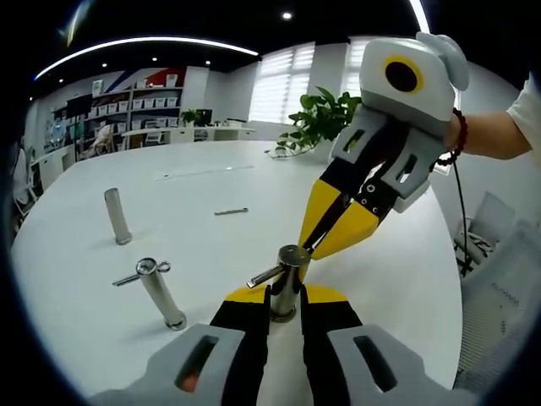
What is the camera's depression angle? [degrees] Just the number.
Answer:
25
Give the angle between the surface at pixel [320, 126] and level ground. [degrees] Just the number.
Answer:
77
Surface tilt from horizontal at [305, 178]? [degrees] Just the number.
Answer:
0
